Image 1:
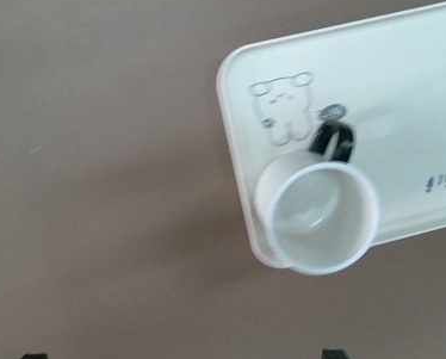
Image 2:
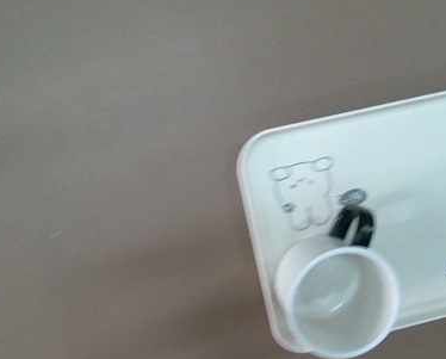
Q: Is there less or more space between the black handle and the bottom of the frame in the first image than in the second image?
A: more
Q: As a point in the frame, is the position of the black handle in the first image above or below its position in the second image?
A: above
